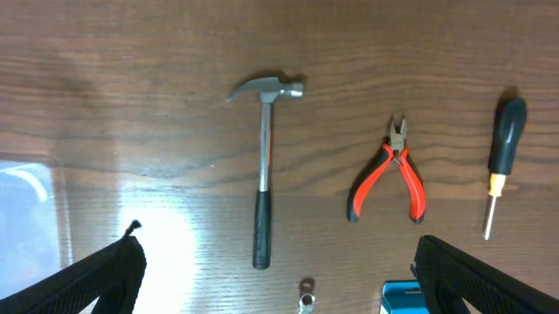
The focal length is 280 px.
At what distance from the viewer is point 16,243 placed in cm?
25.7

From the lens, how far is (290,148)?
0.268 meters

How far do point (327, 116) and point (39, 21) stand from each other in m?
0.252

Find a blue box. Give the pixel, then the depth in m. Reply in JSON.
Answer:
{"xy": [402, 299], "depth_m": 0.303}

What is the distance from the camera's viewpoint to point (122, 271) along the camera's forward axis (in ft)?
0.278

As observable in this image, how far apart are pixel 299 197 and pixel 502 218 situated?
229mm

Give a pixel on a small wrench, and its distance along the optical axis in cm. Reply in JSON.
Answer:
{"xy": [305, 300], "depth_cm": 30.0}

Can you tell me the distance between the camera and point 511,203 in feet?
1.001

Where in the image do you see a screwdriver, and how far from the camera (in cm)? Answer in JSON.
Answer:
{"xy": [502, 157], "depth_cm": 27.8}

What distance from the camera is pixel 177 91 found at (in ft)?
0.812

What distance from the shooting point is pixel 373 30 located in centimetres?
25.5

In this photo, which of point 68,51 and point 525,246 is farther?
point 525,246

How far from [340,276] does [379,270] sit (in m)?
0.044

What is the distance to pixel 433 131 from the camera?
28.0 cm

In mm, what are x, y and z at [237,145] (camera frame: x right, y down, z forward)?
(-37, -10, 262)

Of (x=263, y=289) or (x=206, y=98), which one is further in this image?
(x=263, y=289)

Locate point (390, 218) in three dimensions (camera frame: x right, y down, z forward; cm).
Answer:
(11.8, 6.5, 29.3)

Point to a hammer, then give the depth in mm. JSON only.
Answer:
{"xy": [264, 175], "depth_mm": 266}

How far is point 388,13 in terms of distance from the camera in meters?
0.254

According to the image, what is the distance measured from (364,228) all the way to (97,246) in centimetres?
26.2

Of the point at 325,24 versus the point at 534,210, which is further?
the point at 534,210
